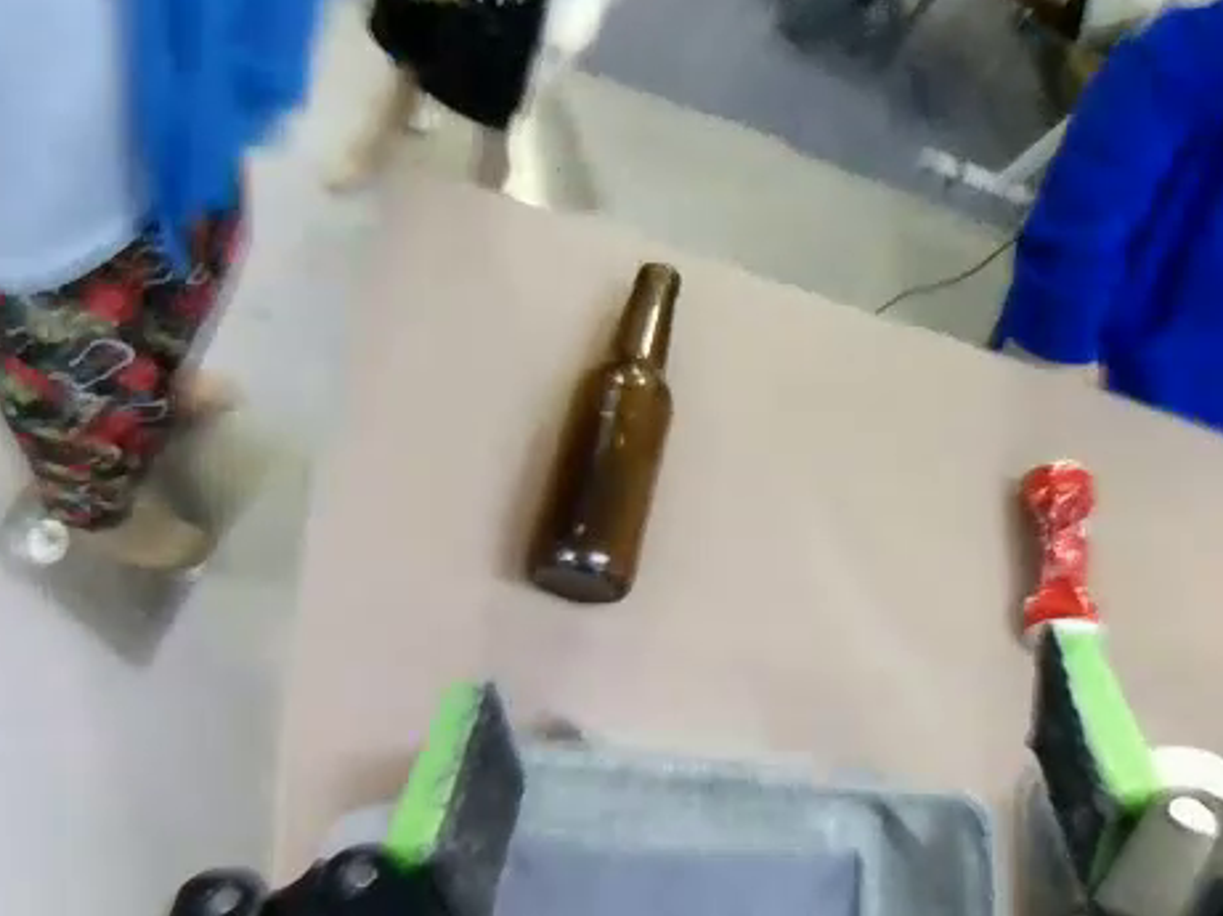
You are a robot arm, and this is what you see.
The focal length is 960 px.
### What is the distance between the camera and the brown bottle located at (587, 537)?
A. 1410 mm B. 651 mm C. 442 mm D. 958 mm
C. 442 mm

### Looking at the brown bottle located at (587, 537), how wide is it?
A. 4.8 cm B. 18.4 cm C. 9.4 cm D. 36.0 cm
A. 4.8 cm

